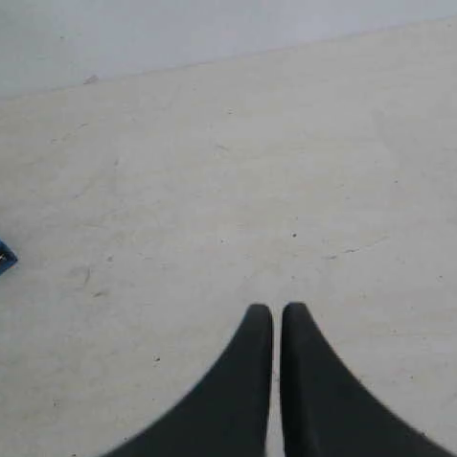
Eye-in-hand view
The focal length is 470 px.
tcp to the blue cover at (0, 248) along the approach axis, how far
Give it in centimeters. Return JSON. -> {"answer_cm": 25.2}
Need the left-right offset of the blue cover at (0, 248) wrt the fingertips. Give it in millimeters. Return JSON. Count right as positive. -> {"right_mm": -224}
